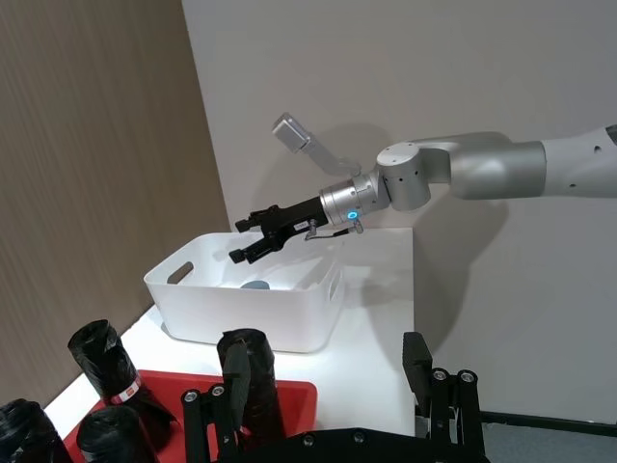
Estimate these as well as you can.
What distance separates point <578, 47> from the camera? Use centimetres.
It's roughly 73.0 centimetres from the lens.
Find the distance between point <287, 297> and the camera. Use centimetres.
I'd estimate 51.9 centimetres.
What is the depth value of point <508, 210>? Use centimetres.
The camera is 89.0 centimetres from point <508, 210>.
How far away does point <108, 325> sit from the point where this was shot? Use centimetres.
Its depth is about 39.0 centimetres.
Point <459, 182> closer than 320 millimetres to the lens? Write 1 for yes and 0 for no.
0
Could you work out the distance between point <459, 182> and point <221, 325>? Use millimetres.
Straight line: 395 millimetres.
